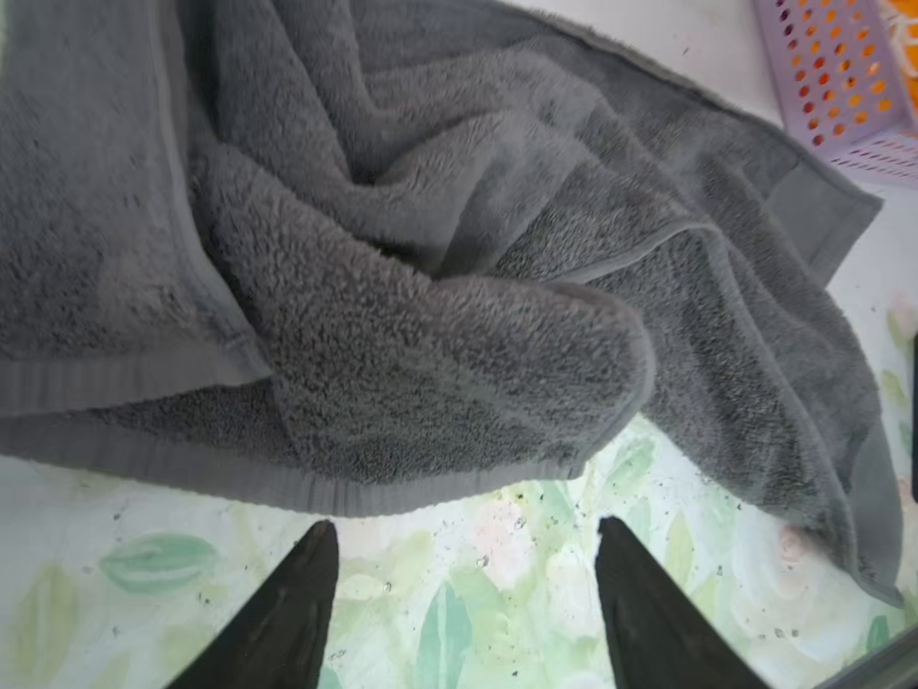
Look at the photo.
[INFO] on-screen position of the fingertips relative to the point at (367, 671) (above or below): Above
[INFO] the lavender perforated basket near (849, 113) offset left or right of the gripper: Right by 31.3 centimeters
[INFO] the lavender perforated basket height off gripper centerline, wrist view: Up by 7.0 centimeters
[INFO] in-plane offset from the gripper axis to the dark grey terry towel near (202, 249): Left by 8.1 centimeters, up by 4.6 centimeters
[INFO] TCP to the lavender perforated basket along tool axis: 30.3 centimeters
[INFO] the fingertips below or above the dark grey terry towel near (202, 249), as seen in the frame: Below
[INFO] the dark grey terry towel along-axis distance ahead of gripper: 6.2 centimeters
